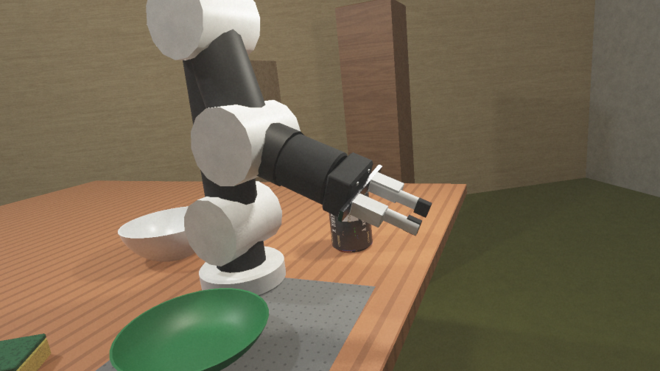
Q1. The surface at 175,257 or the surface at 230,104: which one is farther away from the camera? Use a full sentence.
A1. Comparing how far the surface at 175,257 and the surface at 230,104 are from the camera, the farther is the surface at 175,257.

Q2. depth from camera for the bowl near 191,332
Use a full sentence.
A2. From where the picture was taken, the bowl near 191,332 is about 523 mm away.

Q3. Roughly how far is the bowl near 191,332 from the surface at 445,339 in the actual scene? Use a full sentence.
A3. The distance separating the bowl near 191,332 and the surface at 445,339 is roughly 1537 mm.

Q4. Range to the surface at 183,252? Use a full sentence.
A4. Seen from the camera, the surface at 183,252 lies at a depth of 755 mm.

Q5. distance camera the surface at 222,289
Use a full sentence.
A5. In this image, the depth of the surface at 222,289 is roughly 560 mm.

